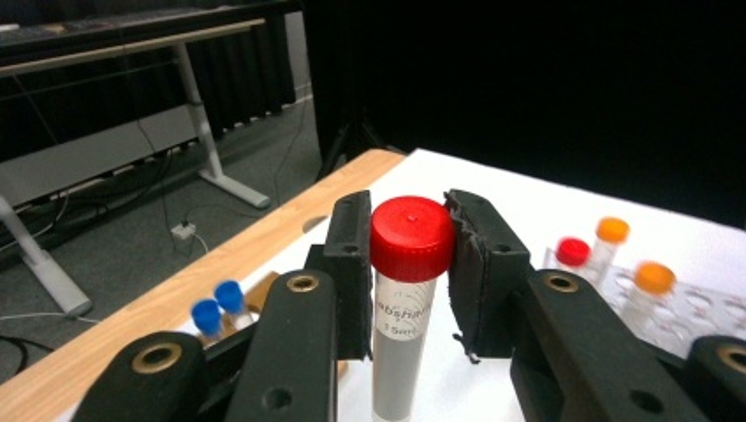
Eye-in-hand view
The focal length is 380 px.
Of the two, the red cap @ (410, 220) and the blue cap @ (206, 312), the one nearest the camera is the red cap.
